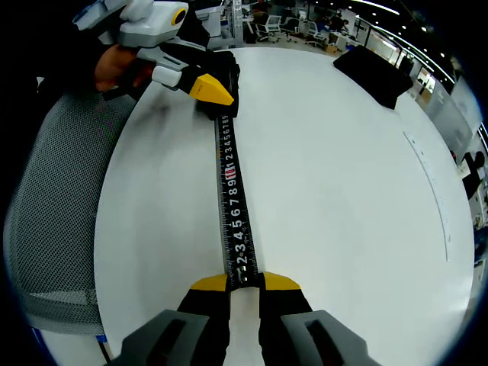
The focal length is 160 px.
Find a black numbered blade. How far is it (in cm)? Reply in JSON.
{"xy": [241, 266], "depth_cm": 10.8}
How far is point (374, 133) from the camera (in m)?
0.18
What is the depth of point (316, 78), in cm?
23.9
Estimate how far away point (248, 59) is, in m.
0.28
